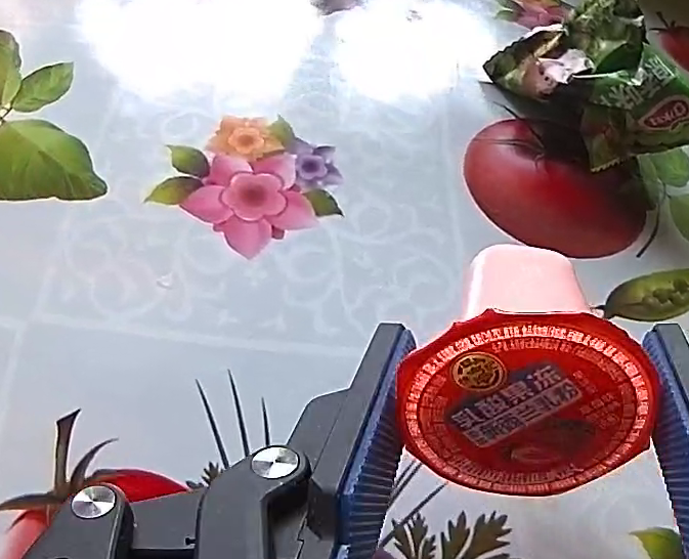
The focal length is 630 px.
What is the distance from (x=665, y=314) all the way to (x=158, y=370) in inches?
5.95

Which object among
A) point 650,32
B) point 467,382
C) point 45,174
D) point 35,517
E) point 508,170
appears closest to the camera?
point 467,382

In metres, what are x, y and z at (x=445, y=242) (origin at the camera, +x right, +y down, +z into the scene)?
(0.031, -0.011, 0.190)

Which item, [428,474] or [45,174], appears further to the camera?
[45,174]

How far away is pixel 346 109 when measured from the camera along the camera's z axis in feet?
0.721

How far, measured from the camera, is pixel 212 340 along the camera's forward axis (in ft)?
0.530

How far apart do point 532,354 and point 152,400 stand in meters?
0.096

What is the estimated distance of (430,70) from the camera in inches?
9.46

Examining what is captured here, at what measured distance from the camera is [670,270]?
0.633 ft

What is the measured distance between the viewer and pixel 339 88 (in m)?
0.226

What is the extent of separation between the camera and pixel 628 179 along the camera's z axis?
0.711 feet

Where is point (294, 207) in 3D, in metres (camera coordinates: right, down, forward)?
(-0.016, -0.021, 0.191)

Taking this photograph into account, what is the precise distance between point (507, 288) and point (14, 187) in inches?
6.07

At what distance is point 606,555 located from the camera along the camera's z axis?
5.34 inches

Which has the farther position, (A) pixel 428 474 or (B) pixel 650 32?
(B) pixel 650 32

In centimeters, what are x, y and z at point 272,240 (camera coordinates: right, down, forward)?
(-2.1, -1.1, 18.3)

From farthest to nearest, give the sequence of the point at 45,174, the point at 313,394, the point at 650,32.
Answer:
the point at 650,32 → the point at 45,174 → the point at 313,394

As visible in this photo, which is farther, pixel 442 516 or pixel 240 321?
pixel 240 321

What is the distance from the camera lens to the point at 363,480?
3.46 inches

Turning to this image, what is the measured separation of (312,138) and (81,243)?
84 mm

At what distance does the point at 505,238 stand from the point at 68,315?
0.437 feet

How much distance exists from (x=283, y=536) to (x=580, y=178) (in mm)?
180

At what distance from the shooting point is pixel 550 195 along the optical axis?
0.208 m
